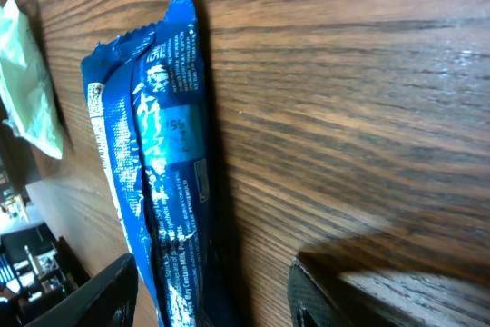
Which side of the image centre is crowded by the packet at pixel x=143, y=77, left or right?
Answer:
Left
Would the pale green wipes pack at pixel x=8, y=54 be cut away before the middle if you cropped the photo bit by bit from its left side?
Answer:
Yes
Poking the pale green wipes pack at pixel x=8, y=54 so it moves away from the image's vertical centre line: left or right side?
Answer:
Right
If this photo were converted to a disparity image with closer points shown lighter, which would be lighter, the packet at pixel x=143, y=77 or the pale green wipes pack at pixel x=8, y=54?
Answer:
The packet
